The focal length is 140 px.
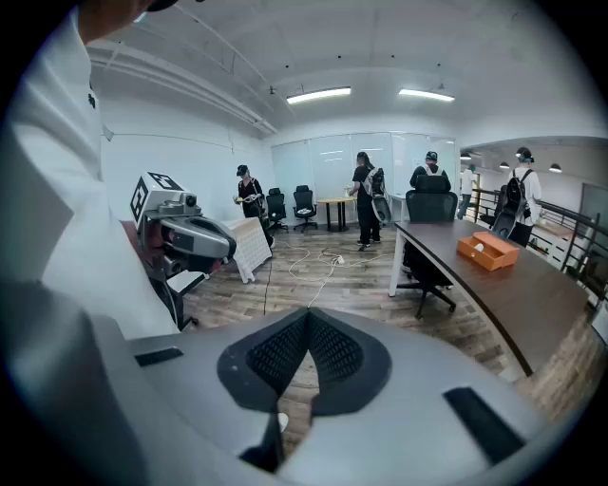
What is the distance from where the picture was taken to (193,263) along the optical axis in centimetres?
19.1

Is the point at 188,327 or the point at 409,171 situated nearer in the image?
the point at 188,327

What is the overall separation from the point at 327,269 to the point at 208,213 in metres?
2.126

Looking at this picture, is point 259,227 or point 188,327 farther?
point 259,227

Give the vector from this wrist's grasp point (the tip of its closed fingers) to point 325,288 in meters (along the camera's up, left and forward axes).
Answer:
(-0.500, -0.219, 1.458)

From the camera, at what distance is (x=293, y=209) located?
395.8cm

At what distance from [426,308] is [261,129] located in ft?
14.825

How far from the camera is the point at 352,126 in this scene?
10.041ft

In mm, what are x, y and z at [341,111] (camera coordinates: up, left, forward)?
(3345, -910, 2955)

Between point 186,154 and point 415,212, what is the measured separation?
3141mm

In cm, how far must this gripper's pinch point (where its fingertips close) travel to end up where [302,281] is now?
169.0

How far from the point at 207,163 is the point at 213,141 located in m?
0.490

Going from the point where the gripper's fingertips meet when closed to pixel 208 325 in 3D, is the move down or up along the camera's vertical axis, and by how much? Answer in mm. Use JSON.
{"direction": "down", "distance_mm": 807}

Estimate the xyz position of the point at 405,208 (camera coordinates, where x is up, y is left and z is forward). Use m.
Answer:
(0.693, -2.203, 2.807)

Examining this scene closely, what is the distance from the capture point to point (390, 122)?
9.356 ft

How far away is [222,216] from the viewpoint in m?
2.415

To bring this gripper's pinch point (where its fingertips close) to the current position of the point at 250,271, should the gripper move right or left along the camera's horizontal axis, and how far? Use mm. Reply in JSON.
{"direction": "left", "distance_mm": 721}

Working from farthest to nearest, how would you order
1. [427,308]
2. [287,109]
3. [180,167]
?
[287,109] > [180,167] > [427,308]

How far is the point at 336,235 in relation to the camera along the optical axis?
9.889 feet

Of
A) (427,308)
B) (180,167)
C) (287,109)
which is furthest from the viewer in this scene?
(287,109)

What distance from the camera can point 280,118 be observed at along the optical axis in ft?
10.452

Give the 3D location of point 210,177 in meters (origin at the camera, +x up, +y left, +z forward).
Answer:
(1.097, 1.692, 2.130)

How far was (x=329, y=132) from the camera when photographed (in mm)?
3188

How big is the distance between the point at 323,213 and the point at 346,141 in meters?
1.994

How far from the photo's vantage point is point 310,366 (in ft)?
2.634

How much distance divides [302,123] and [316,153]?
909 mm

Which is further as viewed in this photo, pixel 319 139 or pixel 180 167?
pixel 319 139
